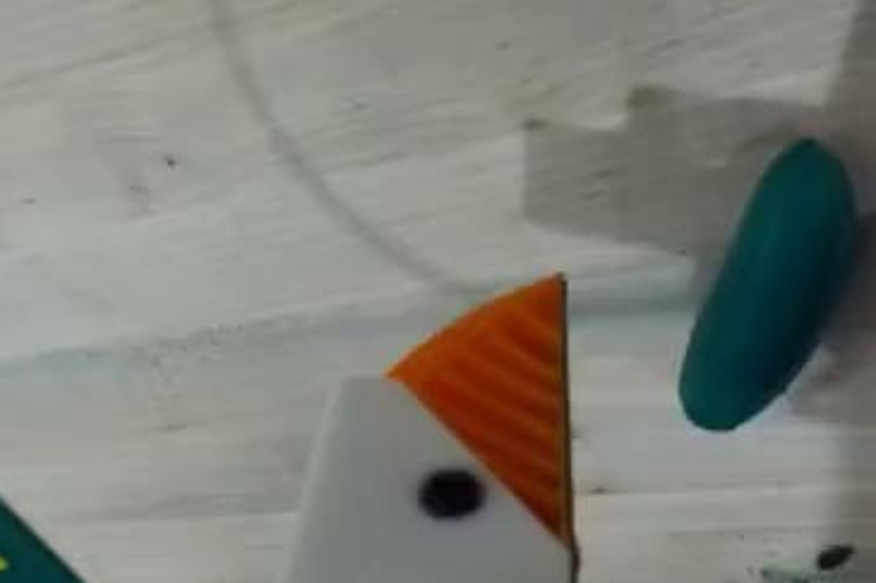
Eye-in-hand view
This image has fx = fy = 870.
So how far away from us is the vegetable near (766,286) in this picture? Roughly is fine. approximately 214 mm
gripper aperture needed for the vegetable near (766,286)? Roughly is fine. approximately 31 mm
